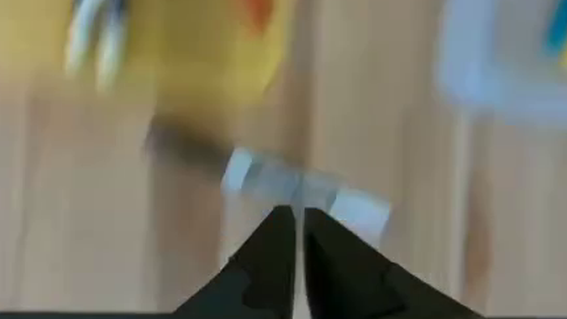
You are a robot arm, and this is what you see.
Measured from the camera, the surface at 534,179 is 24.4 cm away.
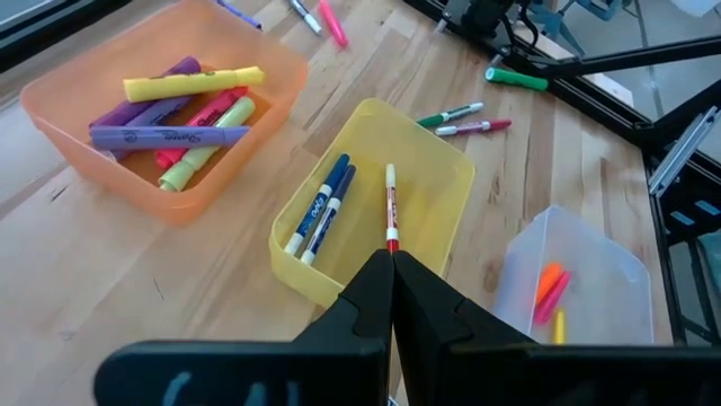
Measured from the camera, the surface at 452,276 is 36.3 cm away.
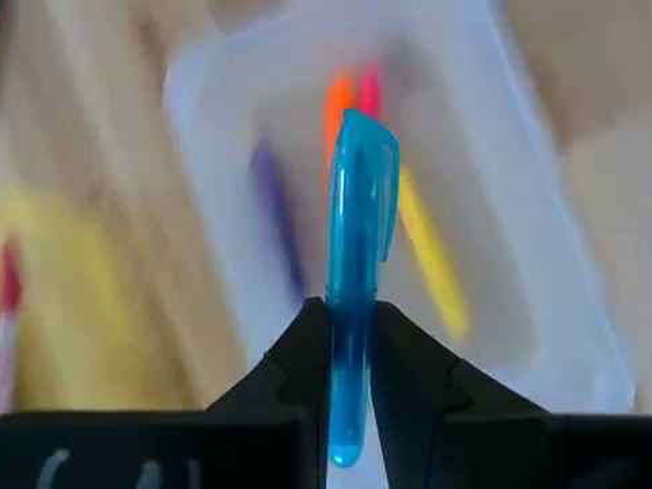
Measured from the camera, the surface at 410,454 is 7.0 cm away.
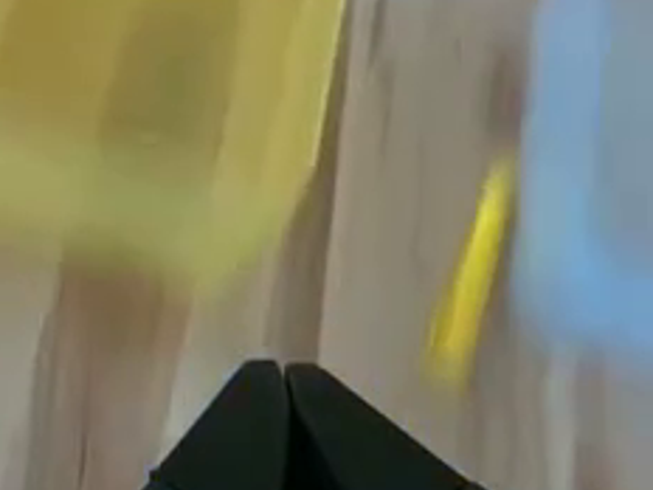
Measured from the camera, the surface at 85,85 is 32.8 cm away.
